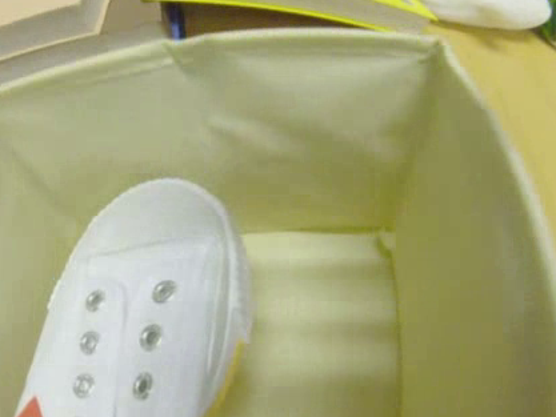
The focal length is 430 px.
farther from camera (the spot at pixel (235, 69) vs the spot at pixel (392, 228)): the spot at pixel (392, 228)
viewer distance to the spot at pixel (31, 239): 7.0 inches
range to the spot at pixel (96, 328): 4.9 inches
